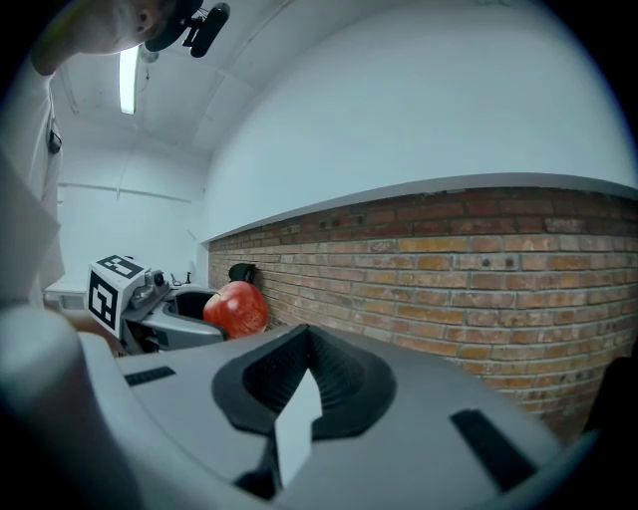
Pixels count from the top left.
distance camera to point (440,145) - 0.295 m
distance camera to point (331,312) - 0.657 m
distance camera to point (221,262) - 1.638 m
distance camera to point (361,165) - 0.448 m
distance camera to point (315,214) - 0.747 m
